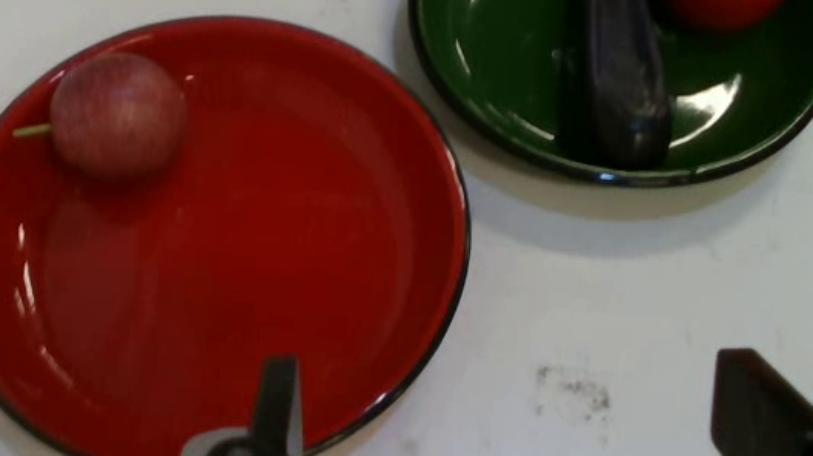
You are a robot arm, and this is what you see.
- the green plate at column 501, row 22/the red plate at column 300, row 281 farther from lens: The green plate.
- the reddish apple - width: 66 millimetres.
